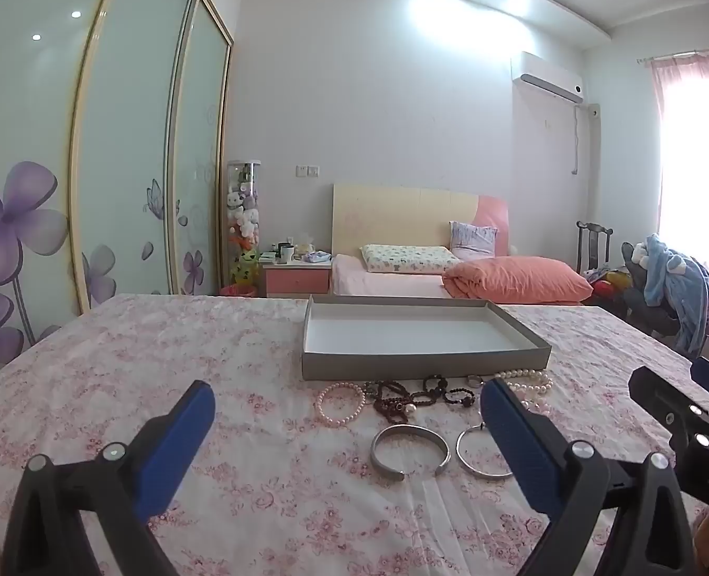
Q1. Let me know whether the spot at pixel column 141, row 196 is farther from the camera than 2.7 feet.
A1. Yes.

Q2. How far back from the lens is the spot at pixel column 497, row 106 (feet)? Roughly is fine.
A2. 7

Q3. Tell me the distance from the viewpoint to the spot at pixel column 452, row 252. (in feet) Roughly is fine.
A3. 8

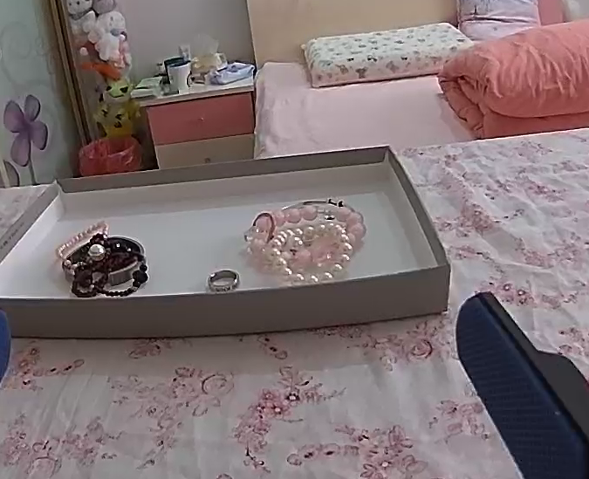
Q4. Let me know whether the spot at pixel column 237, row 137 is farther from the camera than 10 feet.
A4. No.

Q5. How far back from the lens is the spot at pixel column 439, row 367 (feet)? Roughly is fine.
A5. 1

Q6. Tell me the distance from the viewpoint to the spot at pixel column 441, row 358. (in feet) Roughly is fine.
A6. 1

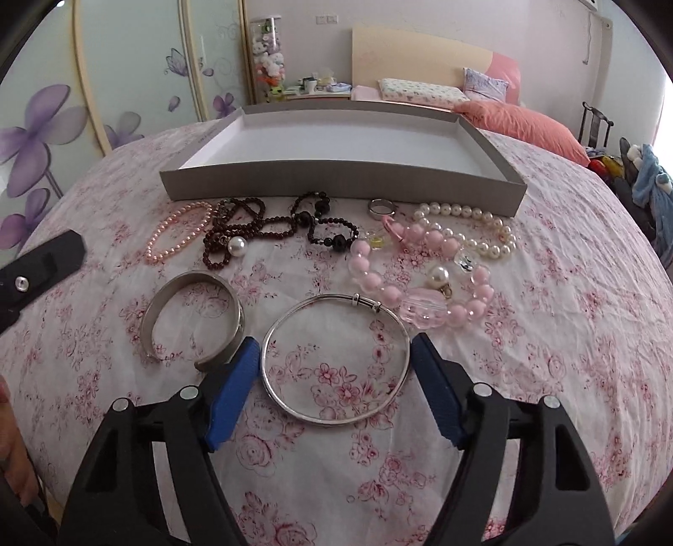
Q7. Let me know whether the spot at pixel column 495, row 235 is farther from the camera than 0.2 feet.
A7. Yes.

